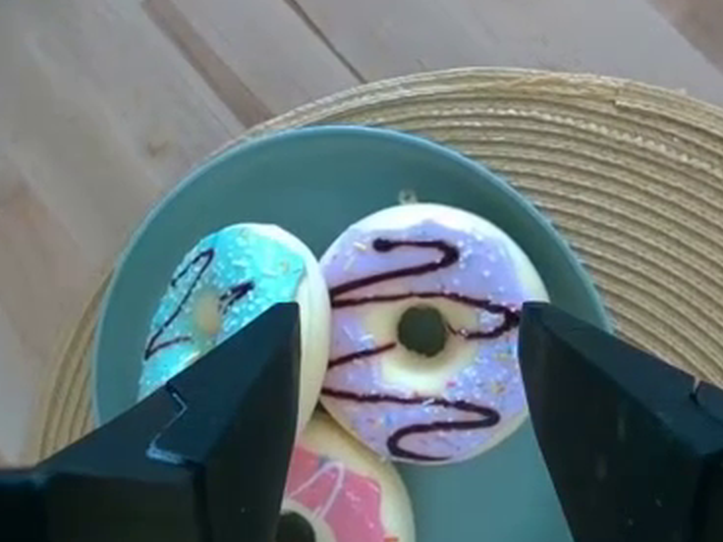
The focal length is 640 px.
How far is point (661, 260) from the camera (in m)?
0.209
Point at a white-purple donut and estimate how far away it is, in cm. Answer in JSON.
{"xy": [433, 405], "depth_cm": 19.8}
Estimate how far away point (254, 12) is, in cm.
24.2
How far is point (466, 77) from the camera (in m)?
0.222
